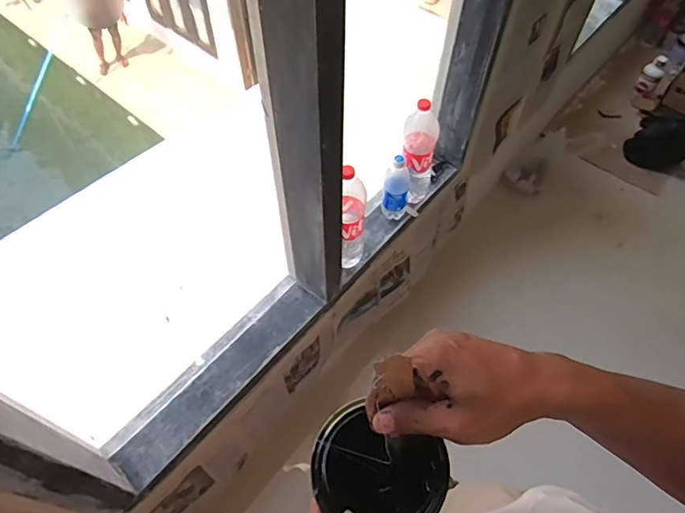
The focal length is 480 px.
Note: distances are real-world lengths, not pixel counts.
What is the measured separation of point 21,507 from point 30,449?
4.42 inches

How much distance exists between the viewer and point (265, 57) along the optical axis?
66.2cm

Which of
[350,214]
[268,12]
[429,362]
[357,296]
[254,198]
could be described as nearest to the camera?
[429,362]

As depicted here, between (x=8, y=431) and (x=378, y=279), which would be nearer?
(x=8, y=431)

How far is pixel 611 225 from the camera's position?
5.750ft

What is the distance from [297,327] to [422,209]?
0.49m

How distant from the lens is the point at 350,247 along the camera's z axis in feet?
3.94

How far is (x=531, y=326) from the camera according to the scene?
2077 millimetres

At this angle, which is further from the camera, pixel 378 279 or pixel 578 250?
pixel 578 250

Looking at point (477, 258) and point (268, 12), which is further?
point (477, 258)

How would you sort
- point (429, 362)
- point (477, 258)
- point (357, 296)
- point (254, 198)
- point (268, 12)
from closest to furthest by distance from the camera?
point (429, 362) → point (268, 12) → point (357, 296) → point (254, 198) → point (477, 258)

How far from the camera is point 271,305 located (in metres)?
1.14

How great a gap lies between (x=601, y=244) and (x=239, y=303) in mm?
1348

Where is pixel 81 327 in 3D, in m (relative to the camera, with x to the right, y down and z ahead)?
(-0.766, 0.205, 1.499)

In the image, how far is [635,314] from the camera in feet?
5.98

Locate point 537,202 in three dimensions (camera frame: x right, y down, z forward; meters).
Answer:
(0.767, -0.215, 1.848)

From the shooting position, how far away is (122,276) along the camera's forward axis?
1.55m

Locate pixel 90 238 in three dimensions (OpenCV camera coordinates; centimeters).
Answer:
(-75.7, -5.8, 151.6)

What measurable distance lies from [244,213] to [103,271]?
45.5 centimetres

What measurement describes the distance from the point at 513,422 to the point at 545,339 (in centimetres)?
190.5

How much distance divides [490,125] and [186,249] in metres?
1.03

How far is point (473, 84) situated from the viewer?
3.728ft

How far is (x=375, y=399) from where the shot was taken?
1.182 feet
